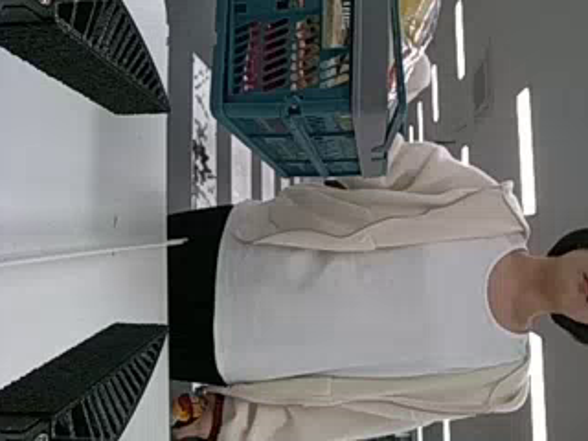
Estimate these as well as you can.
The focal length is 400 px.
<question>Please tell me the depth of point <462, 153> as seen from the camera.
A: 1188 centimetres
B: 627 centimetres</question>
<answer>B</answer>
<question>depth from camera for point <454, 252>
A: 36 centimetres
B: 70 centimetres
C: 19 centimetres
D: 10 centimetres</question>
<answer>B</answer>
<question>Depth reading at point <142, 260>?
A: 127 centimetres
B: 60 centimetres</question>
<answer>B</answer>
